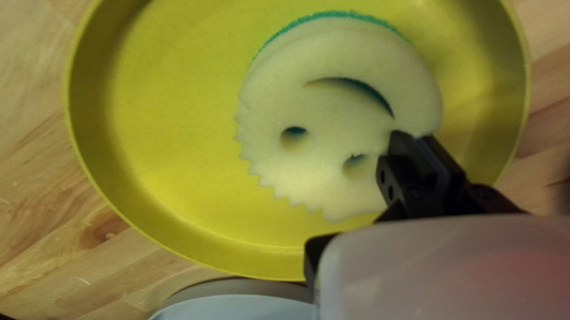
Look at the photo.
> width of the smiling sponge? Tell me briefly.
roughly 7.6 centimeters
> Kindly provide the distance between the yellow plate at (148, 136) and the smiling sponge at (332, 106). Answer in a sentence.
It comes to 12.3 centimeters.
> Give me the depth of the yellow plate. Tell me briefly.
20.1 centimeters.
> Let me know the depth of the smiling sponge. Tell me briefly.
Roughly 14.4 centimeters.
